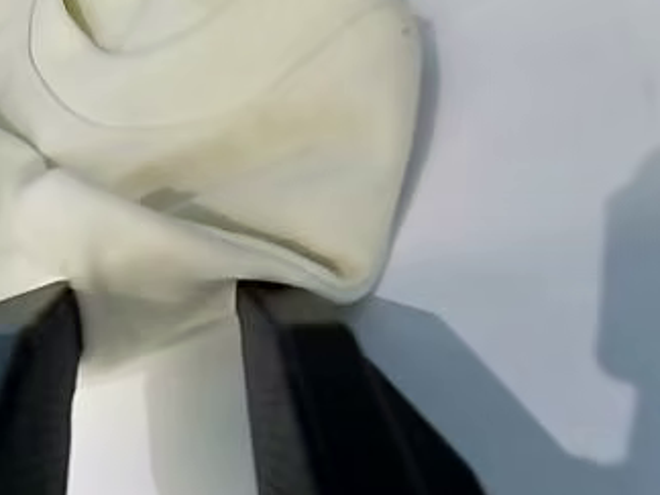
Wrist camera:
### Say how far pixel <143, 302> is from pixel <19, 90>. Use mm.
Roughly 99 millimeters in a straight line.

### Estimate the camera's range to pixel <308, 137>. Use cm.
About 10.8 centimeters.

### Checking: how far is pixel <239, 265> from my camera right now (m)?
It's roughly 0.095 meters from the lens.

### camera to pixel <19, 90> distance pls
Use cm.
Pixel <19, 90> sits about 16.2 centimeters away.

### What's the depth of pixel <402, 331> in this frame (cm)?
I'd estimate 9.3 centimeters.

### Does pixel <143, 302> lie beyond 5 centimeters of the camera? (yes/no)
yes

